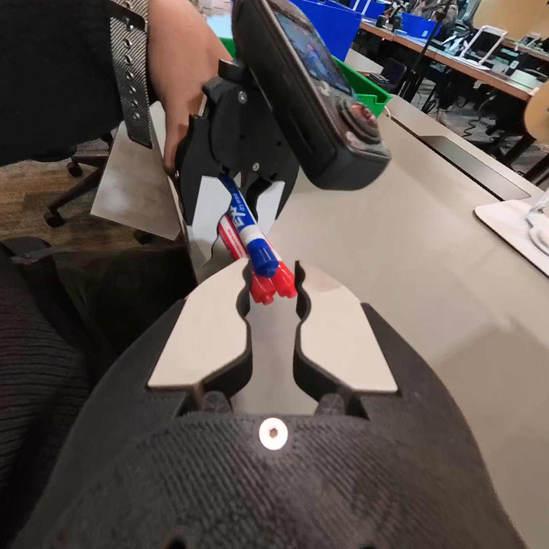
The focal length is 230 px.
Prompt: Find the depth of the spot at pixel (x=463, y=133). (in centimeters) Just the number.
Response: 214.5

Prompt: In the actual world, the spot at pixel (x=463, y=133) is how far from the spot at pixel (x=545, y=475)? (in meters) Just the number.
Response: 2.899

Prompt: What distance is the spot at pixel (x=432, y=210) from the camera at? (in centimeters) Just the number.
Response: 38.6

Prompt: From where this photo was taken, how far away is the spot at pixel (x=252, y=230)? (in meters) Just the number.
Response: 0.171

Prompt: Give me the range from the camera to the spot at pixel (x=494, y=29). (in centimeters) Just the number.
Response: 134.8

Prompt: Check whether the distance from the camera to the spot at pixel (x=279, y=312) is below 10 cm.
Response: Nope.

